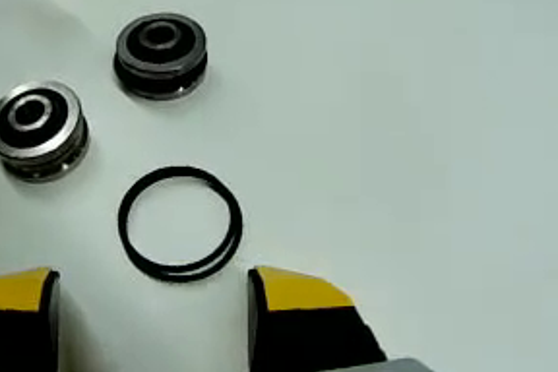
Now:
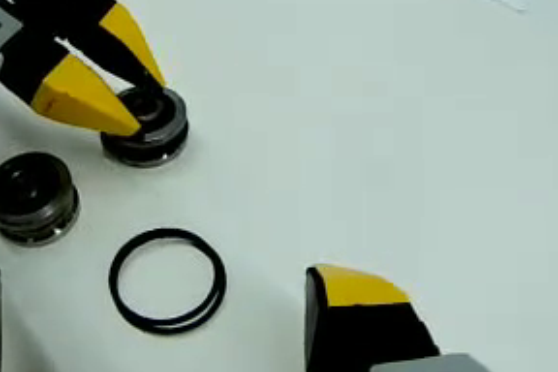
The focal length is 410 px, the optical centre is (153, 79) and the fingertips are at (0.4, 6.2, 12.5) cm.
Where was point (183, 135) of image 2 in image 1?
[201, 67]
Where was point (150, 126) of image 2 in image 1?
[166, 56]
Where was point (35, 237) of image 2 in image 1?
[41, 172]
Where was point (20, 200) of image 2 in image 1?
[25, 132]
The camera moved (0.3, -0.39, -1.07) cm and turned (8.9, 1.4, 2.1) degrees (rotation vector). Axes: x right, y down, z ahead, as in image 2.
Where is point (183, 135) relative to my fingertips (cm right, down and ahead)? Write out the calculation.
Match in image 1: (201, 67)
Lens distortion: small
Corrected for the turn = (201, 67) rotated by (-8.9, -1.4, -2.1) degrees = (192, 129)
Shift in x = 192 - 183 = 9 px, too small to triangulate
Estimated depth: about 19.7 cm
Right of the camera = (x - centre x) * depth / focal length = (183 - 153) * 19.7 / 410 = 1.4 cm
Down from the camera = (y - centre y) * depth / focal length = (135 - 79) * 19.7 / 410 = 2.7 cm
From the fingertips = (right, down, depth) - fingertips = (1.4, 2.7, 19.7) - (0.4, 6.2, 12.5) = (1.0, -3.5, 7.2) cm
Is that point where the fingertips would close? no
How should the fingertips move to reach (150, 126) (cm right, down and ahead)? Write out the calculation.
Match in image 1: (166, 56)
Lens distortion: small
Corrected for the turn = (166, 56) rotated by (-8.9, -1.4, -2.1) degrees = (156, 120)
Shift in x = 156 - 150 = 6 px, too small to triangulate
Estimated depth: about 19.1 cm
Right of the camera = (x - centre x) * depth / focal length = (150 - 153) * 19.1 / 410 = -0.1 cm
Down from the camera = (y - centre y) * depth / focal length = (126 - 79) * 19.1 / 410 = 2.2 cm
From the fingertips = (right, down, depth) - fingertips = (-0.1, 2.2, 19.1) - (0.4, 6.2, 12.5) = (-0.5, -4.0, 6.6) cm
Is that point where the fingertips would close? no
